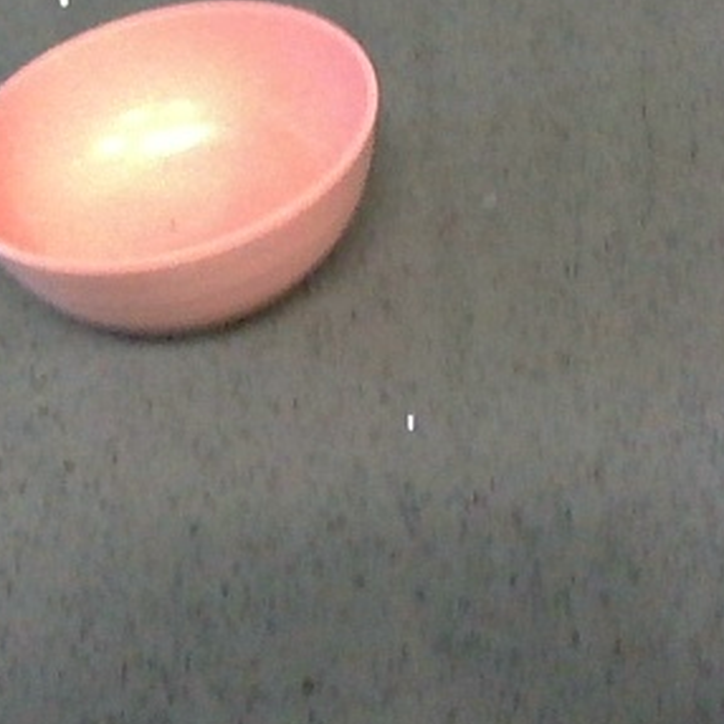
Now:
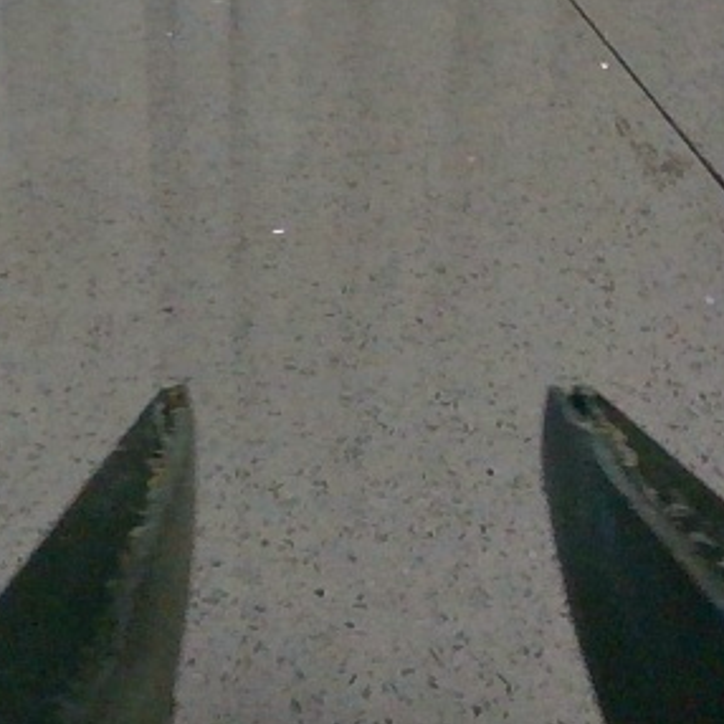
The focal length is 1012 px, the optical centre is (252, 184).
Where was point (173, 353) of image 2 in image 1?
[396, 357]
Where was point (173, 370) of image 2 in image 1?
[398, 378]
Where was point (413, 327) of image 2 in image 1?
[647, 314]
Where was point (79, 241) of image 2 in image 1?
hidden
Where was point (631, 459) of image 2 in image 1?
on the gripper
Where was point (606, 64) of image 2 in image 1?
out of view
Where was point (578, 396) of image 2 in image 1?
on the gripper
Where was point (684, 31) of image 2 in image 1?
out of view
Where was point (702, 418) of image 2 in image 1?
out of view
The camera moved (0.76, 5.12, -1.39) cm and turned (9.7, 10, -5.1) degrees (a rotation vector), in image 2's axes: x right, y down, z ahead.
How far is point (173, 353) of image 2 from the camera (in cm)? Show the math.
Same point in image 1: (396, 357)
Lens distortion: small
Corrected for the turn = (396, 357) rotated by (-9.7, -10, 5.1) degrees = (196, 543)
Disparity in y = 543 - 353 = 190 px
Pixels from centre = 543 - 184 = 359 px
Depth = (focal length * move down - pixels from centre * move ahead) / disparity = (1012 * 5.12 - 359 * (-1.39)) / 190 = (5181.44 - (-499.01)) / 190 = 5680.45 / 190 = 29.9 cm
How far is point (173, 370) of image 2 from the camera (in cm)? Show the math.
Same point in image 1: (398, 378)
Lens distortion: small
Corrected for the turn = (398, 378) rotated by (-9.7, -10, 5.1) degrees = (197, 566)
Disparity in y = 566 - 370 = 196 px
Pixels from centre = 566 - 184 = 382 px
Depth = (focal length * move down - pixels from centre * move ahead) / disparity = (1012 * 5.12 - 382 * (-1.39)) / 196 = (5181.44 - (-530.98)) / 196 = 5712.42 / 196 = 29.1 cm
